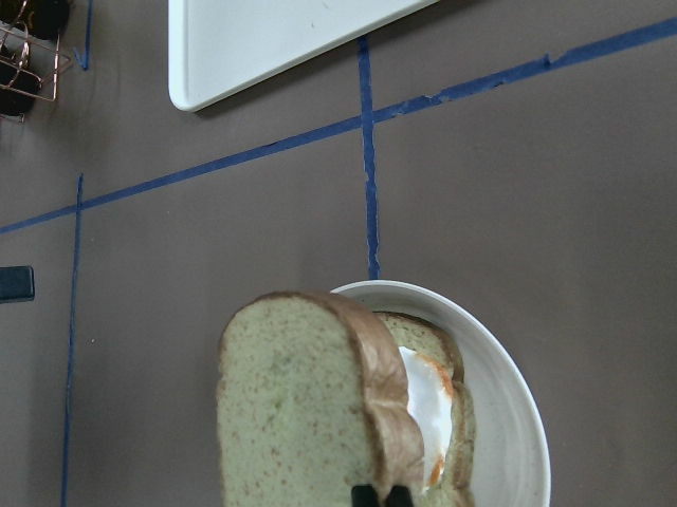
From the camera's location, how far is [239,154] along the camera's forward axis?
17.40 inches

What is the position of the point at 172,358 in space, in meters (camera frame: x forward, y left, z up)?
(0.464, 0.158, -0.101)

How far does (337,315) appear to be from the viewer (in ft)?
0.54

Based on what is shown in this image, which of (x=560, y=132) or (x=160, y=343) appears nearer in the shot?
(x=560, y=132)

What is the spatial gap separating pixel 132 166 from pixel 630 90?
1.539ft

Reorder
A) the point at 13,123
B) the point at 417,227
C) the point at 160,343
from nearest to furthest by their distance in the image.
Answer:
the point at 417,227 < the point at 160,343 < the point at 13,123

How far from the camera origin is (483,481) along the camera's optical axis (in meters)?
0.28

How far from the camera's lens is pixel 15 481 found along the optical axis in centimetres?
60.2

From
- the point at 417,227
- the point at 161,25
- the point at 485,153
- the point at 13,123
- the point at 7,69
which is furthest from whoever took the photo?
the point at 13,123

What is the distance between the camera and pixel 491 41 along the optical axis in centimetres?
32.1

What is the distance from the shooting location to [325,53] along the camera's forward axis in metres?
0.40

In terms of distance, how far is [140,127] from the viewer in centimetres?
53.5

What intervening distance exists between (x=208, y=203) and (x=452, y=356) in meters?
0.27

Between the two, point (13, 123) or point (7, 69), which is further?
point (13, 123)

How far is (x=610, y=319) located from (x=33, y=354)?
2.105ft

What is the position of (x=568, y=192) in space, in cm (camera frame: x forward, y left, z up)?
(28.5, -13.3, 3.5)

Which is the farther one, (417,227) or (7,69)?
(7,69)

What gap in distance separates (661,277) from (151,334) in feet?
1.40

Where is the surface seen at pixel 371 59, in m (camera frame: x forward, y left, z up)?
(0.373, -0.024, 0.147)

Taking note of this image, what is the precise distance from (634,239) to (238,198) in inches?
12.06

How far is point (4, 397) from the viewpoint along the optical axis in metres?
0.64

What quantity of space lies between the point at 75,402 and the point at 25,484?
14.5 cm

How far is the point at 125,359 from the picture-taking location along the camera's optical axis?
505mm
